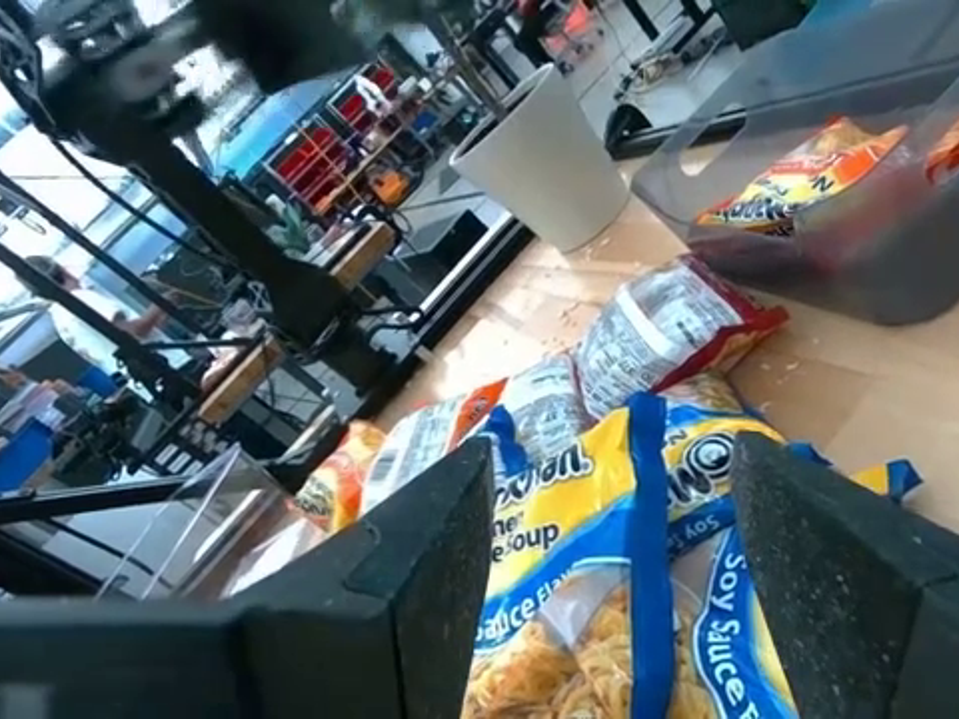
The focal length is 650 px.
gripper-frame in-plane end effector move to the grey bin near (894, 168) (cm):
right: 12.3 and up: 3.6
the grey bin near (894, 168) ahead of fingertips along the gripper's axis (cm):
16.8
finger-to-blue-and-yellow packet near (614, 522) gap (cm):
10.7
